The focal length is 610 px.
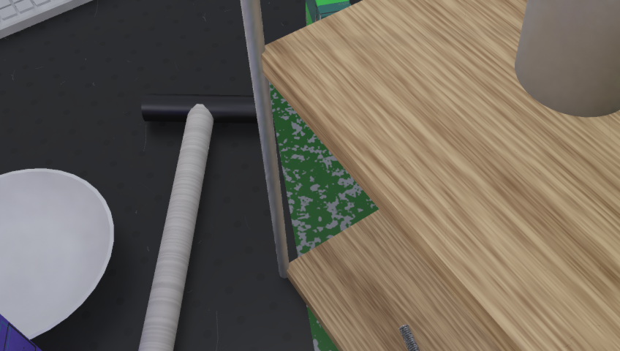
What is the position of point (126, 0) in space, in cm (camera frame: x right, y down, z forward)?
(-21.0, -20.1, 69.4)

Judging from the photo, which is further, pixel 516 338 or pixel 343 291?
pixel 343 291

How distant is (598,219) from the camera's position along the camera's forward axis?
23.3cm

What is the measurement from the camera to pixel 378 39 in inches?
11.57

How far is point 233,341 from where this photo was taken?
1.511 ft

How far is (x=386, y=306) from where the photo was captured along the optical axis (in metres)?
0.459

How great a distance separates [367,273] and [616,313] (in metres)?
0.272

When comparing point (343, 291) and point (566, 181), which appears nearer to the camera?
point (566, 181)

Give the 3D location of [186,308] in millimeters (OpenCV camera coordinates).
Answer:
(-97, 104, 477)

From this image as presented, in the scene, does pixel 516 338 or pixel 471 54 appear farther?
pixel 471 54

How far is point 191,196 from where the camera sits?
510 mm

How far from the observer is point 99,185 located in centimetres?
54.6

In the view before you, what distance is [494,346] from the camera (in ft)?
1.440

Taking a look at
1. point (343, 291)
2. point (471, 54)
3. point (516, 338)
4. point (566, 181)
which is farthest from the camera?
point (343, 291)

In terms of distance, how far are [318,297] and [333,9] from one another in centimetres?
25.3

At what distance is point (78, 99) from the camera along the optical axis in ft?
1.993

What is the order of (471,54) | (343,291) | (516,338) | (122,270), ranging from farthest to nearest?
(122,270), (343,291), (471,54), (516,338)

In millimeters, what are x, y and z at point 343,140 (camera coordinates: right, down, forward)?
(14, -15, 258)

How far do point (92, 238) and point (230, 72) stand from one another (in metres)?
0.223

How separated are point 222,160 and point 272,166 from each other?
20.5 centimetres

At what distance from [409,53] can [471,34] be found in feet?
0.111

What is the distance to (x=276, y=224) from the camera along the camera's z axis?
1.376 feet

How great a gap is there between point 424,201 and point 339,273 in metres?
0.246
